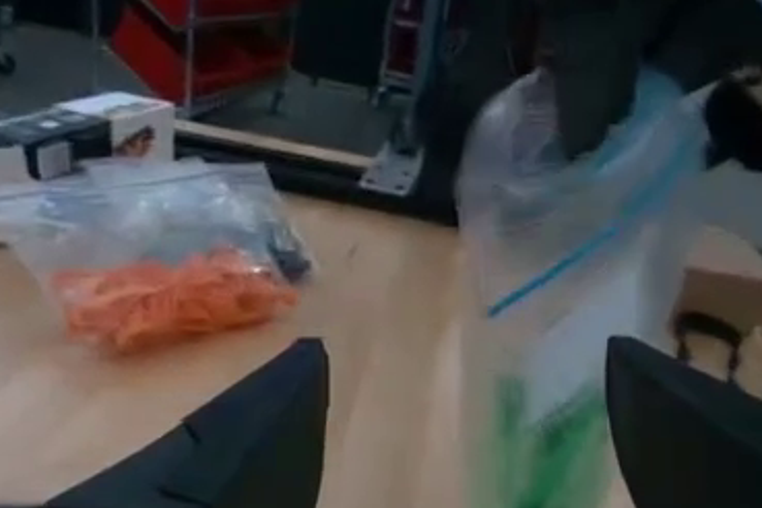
[request] How far off are the gripper fingertips from the bag at (x=141, y=238), in m? Tell me briefly.
[reply] The bag at (x=141, y=238) is 0.382 metres away.
[request] gripper to the blue zip strip: go left or go right? Tell me briefly.
[reply] I'm going with right.
[request] What distance along the pointing axis separates the jaws from the blue zip strip, in m? Tell me briefly.
[reply] The blue zip strip: 0.101 metres.
